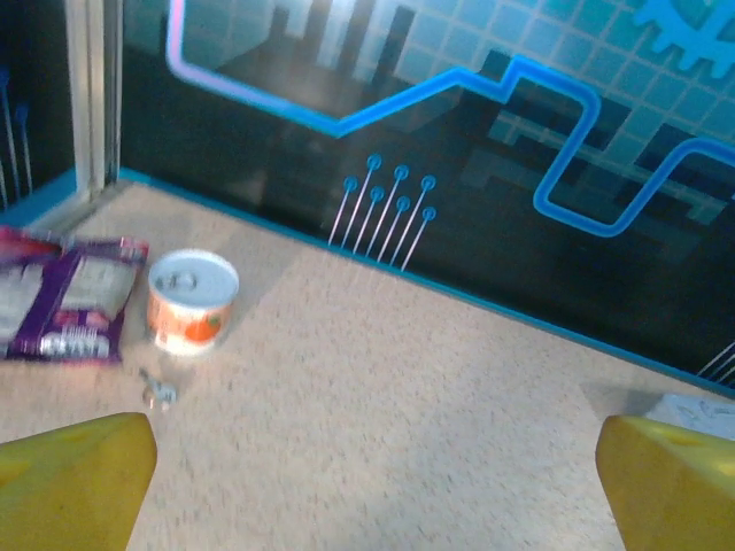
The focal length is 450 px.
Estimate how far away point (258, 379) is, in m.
0.409
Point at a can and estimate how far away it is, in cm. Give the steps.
Pixel: (192, 281)
Endpoints: (191, 355), (194, 250)
Size in pixels = sqrt((194 - 191)^2 + (355 - 250)^2) = 105 px
Actual size: about 9.6 cm
Depth = focal length * actual size / size in pixels = 450 * 9.6 / 105 = 41.1 cm
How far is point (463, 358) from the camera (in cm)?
52.4
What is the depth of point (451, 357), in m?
0.519
